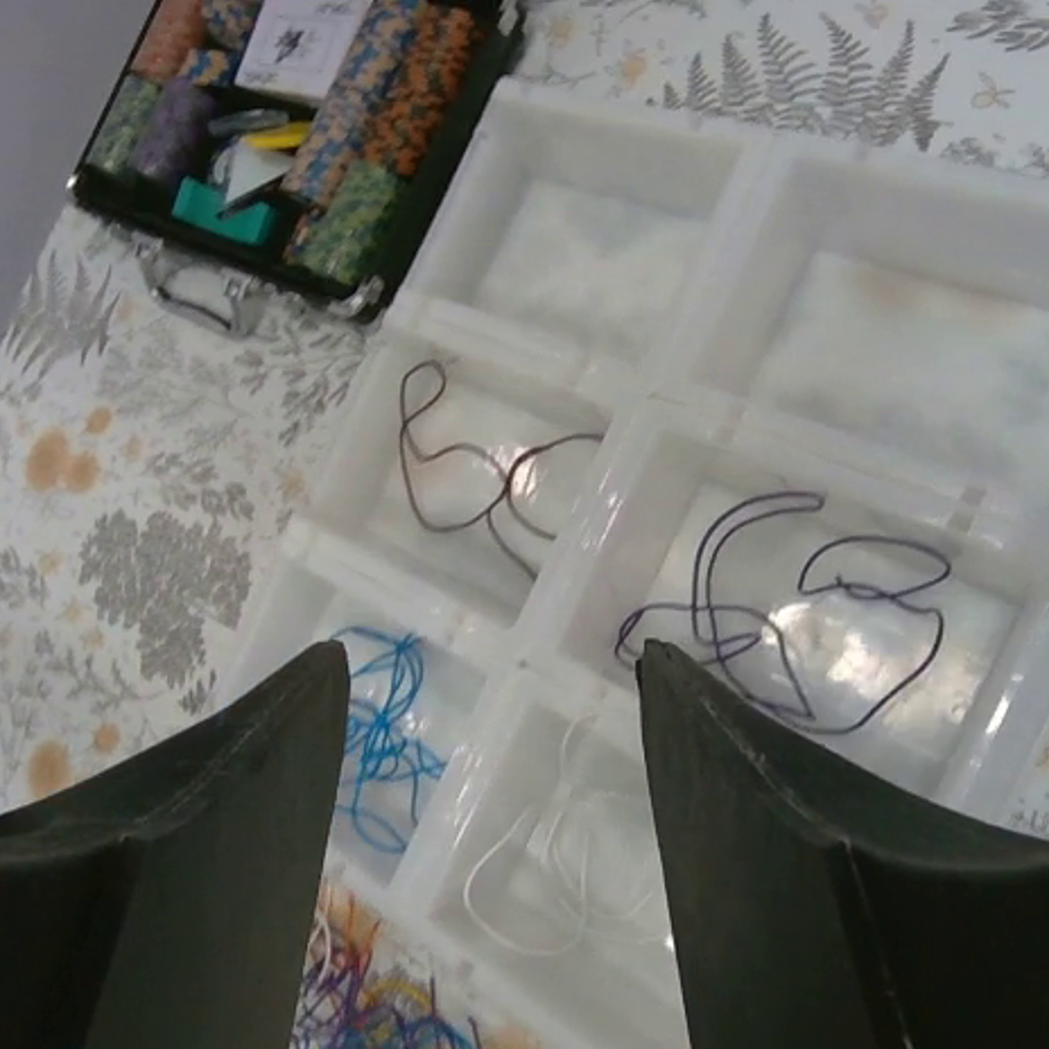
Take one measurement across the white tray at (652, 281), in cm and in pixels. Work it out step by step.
Real size ~ 34.0 cm
Edge pixels: (356, 394), (1044, 720)
Size in pixels = sqrt((1044 - 356)**2 + (720 - 394)**2) = 761 px
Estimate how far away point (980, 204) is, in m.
0.33
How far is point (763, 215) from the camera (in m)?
0.35
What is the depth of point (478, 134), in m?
0.47
